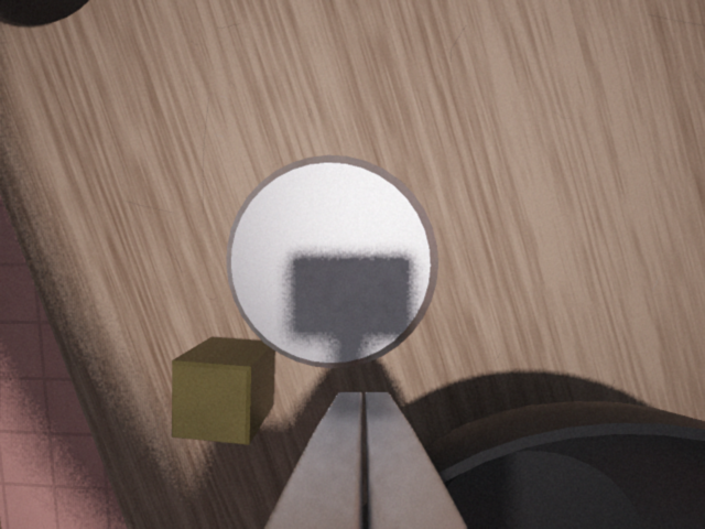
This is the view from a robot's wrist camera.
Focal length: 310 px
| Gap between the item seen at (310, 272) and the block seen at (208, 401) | 11 millimetres |
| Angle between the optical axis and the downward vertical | 6 degrees |
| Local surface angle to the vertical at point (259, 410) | 0 degrees |
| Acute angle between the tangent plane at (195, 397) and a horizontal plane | 0 degrees |
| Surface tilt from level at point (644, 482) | 30 degrees |
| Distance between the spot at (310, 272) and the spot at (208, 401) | 69 millimetres |
